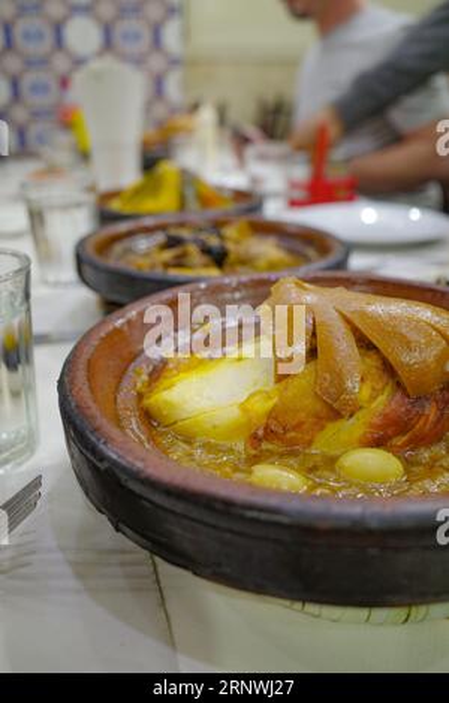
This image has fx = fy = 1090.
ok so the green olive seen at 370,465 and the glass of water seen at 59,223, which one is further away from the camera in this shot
the glass of water
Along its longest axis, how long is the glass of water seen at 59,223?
About 9.1 cm.
